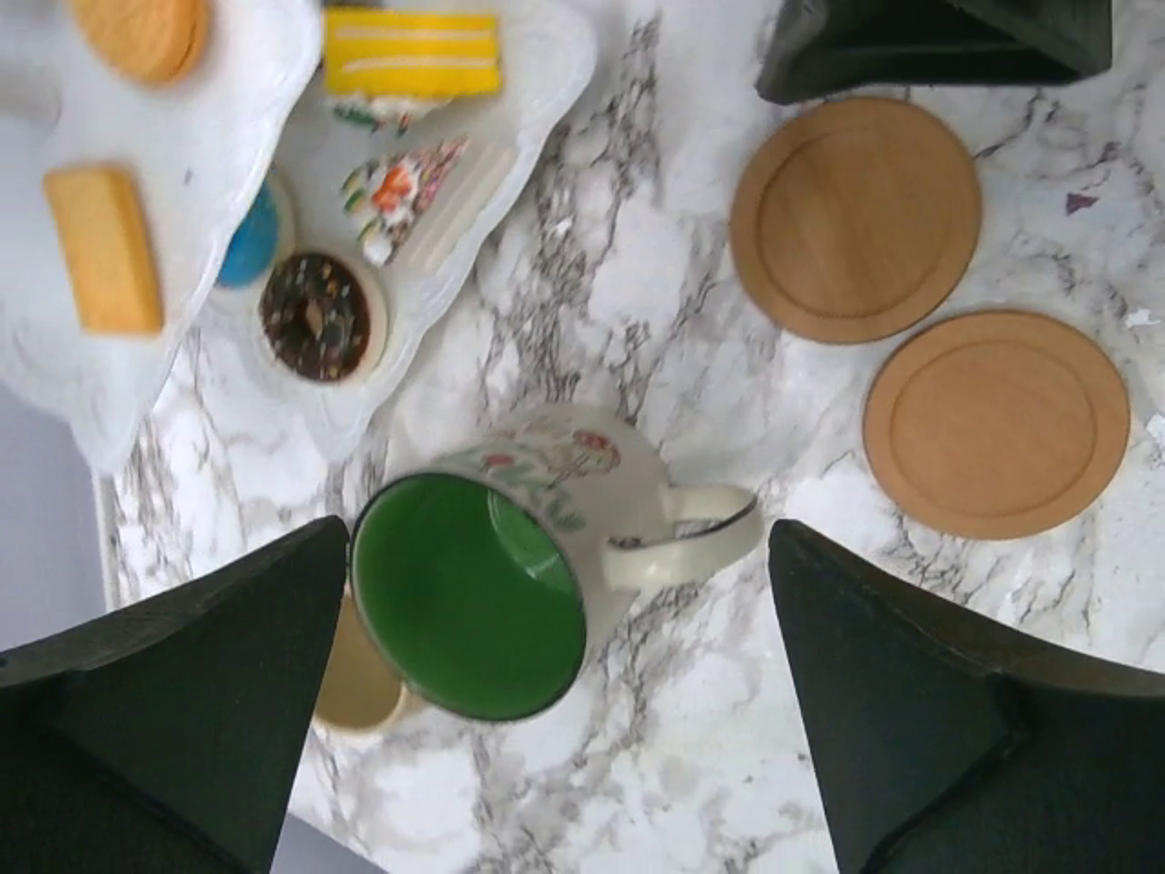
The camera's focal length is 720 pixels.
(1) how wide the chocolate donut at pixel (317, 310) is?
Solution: Around 6.4 centimetres across.
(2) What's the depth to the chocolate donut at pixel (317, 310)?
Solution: That's 35.4 centimetres.
